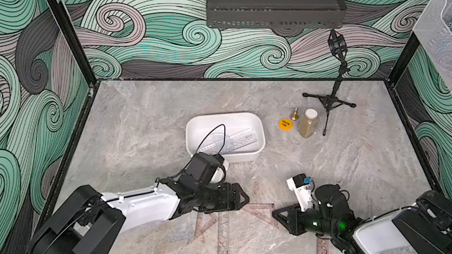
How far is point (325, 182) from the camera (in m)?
0.960
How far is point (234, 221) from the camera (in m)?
0.884
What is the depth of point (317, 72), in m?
1.248
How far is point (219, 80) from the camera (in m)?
1.250
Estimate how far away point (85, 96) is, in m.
1.242
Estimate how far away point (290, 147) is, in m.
1.040
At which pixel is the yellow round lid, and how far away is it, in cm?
(284, 124), 109.9 cm
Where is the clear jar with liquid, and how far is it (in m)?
(308, 125), 1.005 m
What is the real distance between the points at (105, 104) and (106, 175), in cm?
30.0
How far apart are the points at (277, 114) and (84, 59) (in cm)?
74.4
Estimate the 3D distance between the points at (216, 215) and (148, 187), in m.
0.342
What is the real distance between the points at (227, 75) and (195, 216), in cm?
57.1
